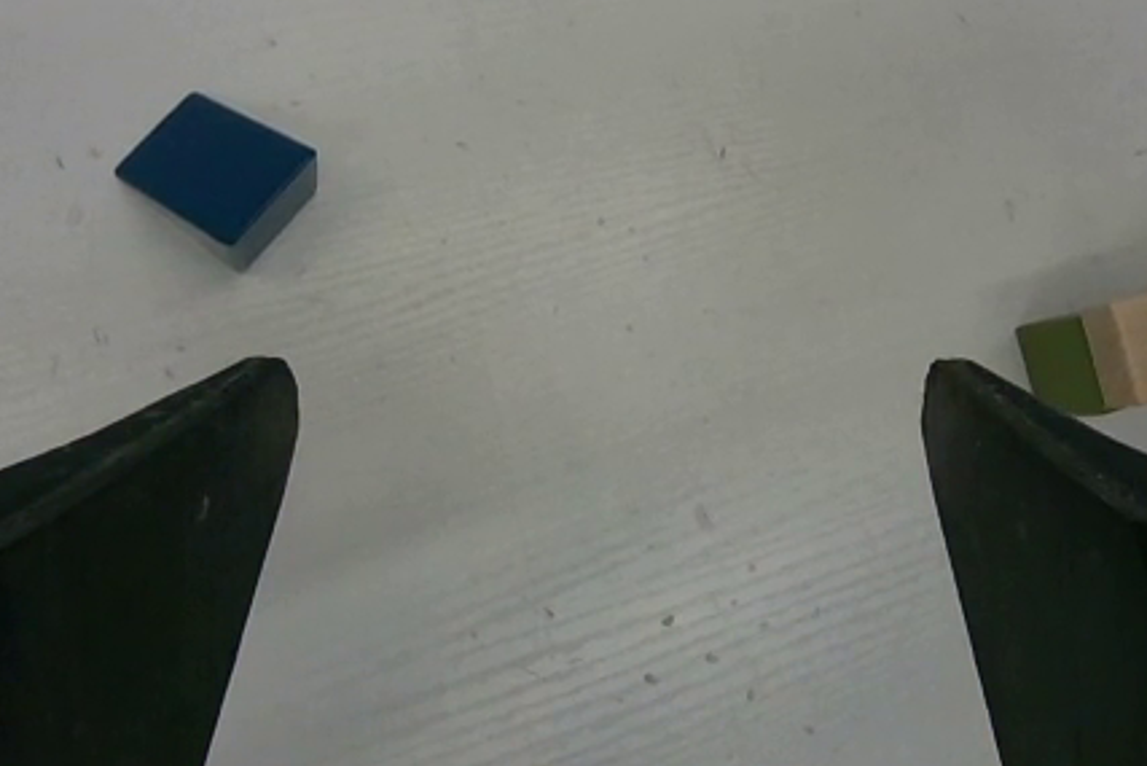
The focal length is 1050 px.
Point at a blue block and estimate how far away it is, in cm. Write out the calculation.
Position in the image: (237, 178)
Opposite edges: (185, 219), (257, 125)
Size in the image = √((257 - 185)² + (219 - 125)²) = 118 px
Real size ≈ 2.8 cm
Depth = focal length × real size / size in the image = 1050 × 2.8 / 118 = 24.9 cm
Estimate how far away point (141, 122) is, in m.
0.267
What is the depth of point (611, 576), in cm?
28.4
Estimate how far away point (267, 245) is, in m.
0.268
